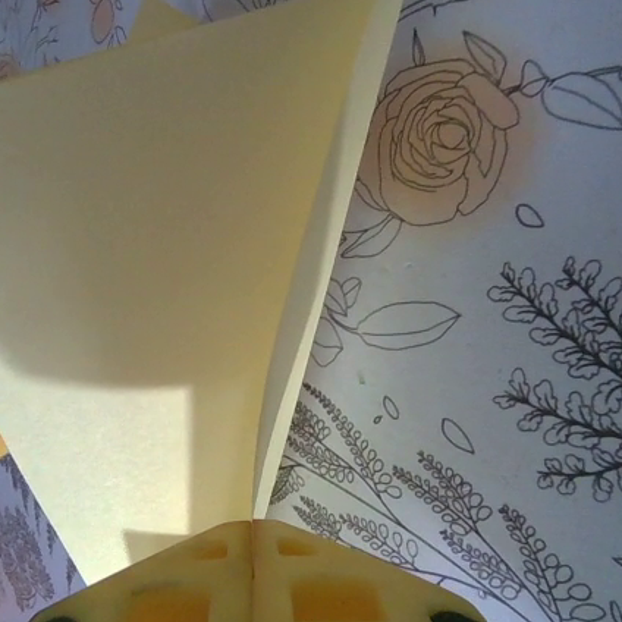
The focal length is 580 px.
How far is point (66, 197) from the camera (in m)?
0.121
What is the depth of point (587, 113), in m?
0.076
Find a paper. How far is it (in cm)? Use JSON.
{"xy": [138, 386], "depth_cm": 12.7}
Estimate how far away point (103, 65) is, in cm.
11.3
